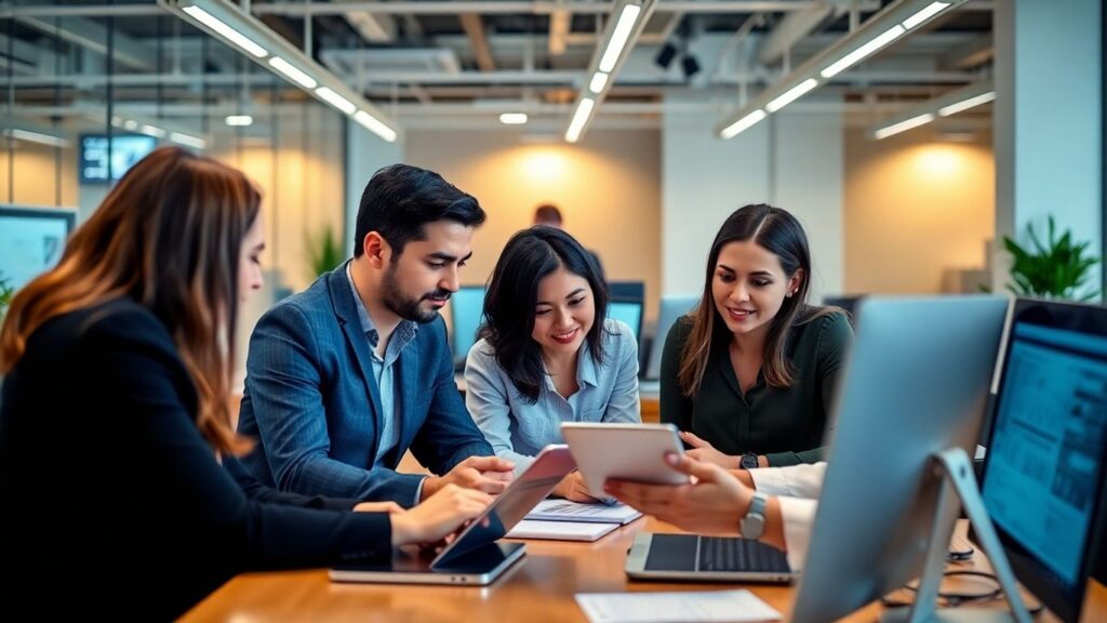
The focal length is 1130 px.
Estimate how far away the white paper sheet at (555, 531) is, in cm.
221.3
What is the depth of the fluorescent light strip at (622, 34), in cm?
532.0
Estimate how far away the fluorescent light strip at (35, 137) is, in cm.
539.5
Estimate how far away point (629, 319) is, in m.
4.793
